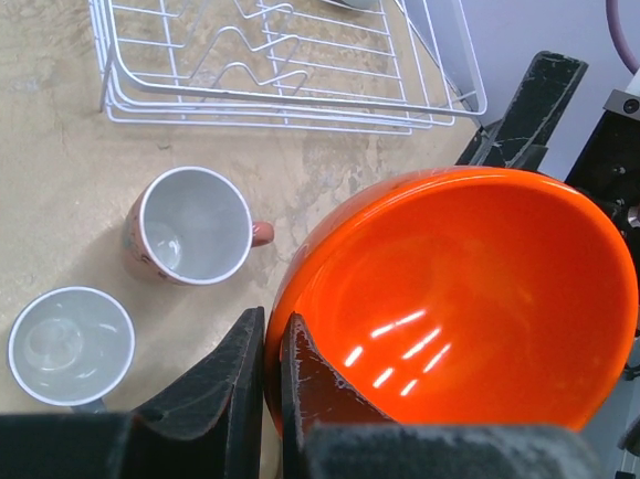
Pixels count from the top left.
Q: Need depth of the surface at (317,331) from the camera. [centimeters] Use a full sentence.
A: From the viewpoint of this photo, the surface at (317,331) is 15.7 cm away.
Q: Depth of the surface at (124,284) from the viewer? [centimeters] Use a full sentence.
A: Along the camera's viewing axis, the surface at (124,284) is 37.8 cm out.
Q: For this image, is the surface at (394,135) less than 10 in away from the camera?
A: No
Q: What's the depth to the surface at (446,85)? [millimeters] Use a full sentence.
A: In camera coordinates, the surface at (446,85) has a depth of 709 mm.
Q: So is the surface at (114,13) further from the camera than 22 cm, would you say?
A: Yes
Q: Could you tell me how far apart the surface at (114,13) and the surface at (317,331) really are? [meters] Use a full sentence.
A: Measured in 3D, the distance from the surface at (114,13) to the surface at (317,331) is 0.395 m.
